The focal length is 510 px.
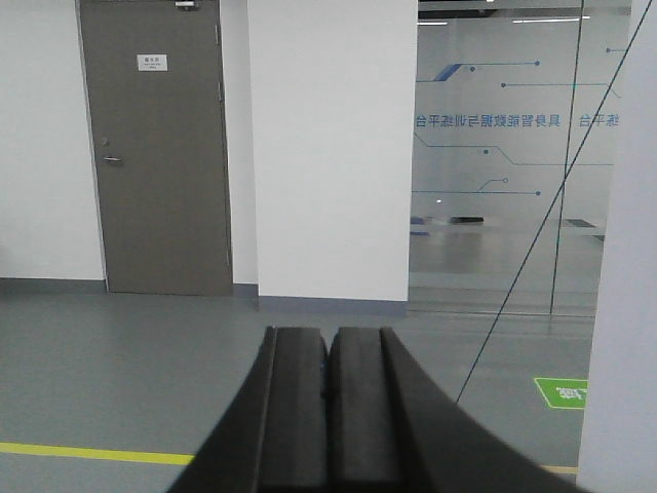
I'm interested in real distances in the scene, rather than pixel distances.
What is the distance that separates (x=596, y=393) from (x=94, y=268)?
328.5 centimetres

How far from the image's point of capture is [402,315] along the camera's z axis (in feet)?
10.526

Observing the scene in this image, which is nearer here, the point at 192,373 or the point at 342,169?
the point at 192,373

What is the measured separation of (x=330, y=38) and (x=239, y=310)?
5.866ft

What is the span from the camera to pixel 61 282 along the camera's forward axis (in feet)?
12.115

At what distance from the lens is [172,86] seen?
3.311m

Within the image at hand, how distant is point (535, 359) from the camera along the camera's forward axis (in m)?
2.665

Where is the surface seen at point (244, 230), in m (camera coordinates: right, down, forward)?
(-0.578, 0.006, 3.464)

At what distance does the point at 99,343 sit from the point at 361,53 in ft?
7.316

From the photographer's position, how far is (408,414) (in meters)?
0.081

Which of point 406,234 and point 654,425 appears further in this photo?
point 406,234

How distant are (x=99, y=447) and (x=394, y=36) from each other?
2469mm

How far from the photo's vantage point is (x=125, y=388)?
2422mm

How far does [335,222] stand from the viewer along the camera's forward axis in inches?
123.13

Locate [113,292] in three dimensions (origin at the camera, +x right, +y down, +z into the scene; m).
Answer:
(-1.564, 0.454, 3.686)

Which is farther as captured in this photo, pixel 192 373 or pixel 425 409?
pixel 192 373

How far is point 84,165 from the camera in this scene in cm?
348.9

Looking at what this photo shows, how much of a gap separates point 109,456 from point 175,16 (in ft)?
8.376

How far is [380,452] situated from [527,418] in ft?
7.830

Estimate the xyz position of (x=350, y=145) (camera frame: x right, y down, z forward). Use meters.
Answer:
(0.128, -0.503, 3.011)

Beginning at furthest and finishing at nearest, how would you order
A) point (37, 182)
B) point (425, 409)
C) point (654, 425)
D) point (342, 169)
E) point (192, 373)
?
point (37, 182), point (342, 169), point (192, 373), point (654, 425), point (425, 409)

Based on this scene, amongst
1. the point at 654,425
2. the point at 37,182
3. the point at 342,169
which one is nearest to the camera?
the point at 654,425

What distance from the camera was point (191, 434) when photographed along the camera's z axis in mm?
2066
